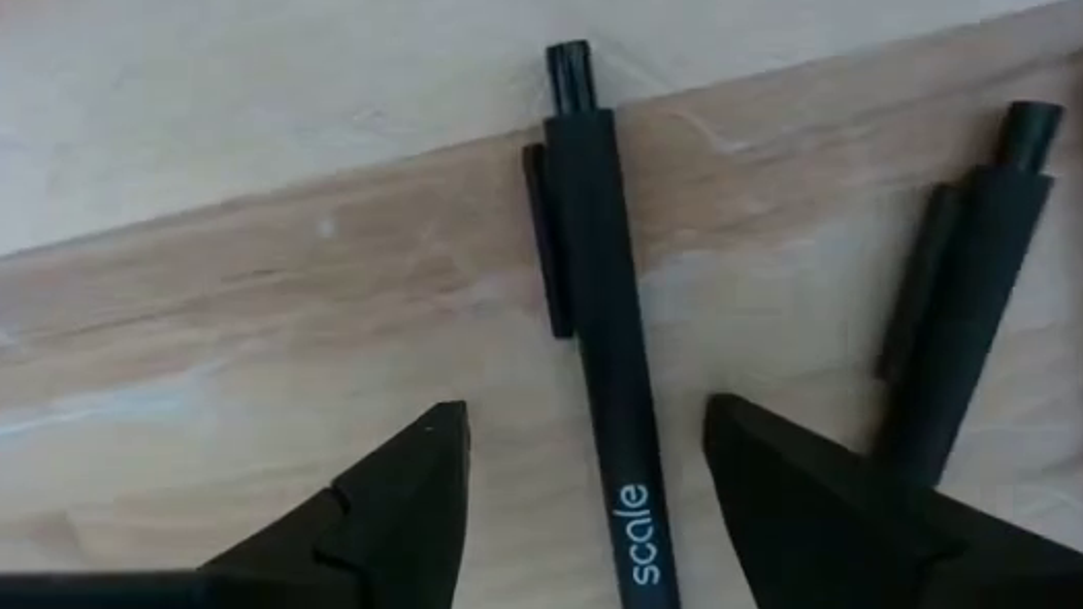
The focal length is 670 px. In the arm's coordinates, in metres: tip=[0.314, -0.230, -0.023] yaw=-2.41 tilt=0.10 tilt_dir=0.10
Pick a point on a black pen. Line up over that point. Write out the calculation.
Black pen: at (601, 339)
Spot straight below the gripper: (585, 419)
Gap right in the image: about 0.000 m
Gap up in the image: about 0.021 m
Image right, in the arm's axes = (cos(yaw), sin(yaw)) = (cos(-2.41), sin(-2.41)) = (-0.744, -0.668)
Image up, in the arm's axes = (-sin(yaw), cos(yaw)) = (0.668, -0.744)
Move = gap right * image right + gap up * image up = 0.000 * (-0.744, -0.668) + 0.021 * (0.668, -0.744) = (0.014, -0.016) m
New position = tip + move = (0.314, -0.230) + (0.014, -0.016) = (0.328, -0.246) m
Length of the move = sqrt(0.014^2 + (-0.016)^2) = 0.021 m
Lined up to begin with (within 0.02 m)? 0.021 >= 0.02, so no
